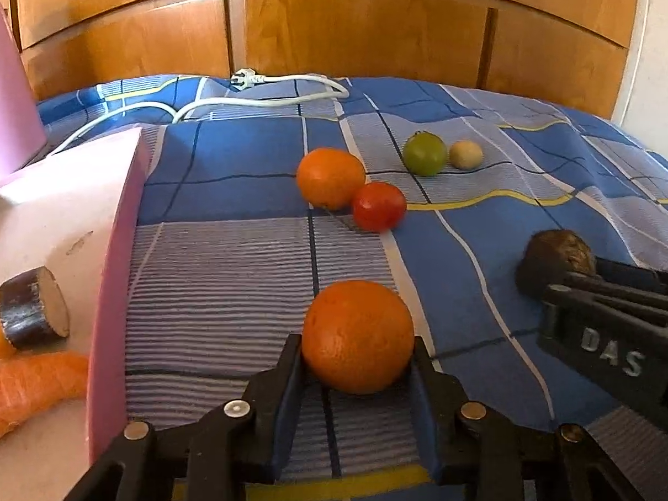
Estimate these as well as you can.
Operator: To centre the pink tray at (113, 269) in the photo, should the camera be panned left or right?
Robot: left
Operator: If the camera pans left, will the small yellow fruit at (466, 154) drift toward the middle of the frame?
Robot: no
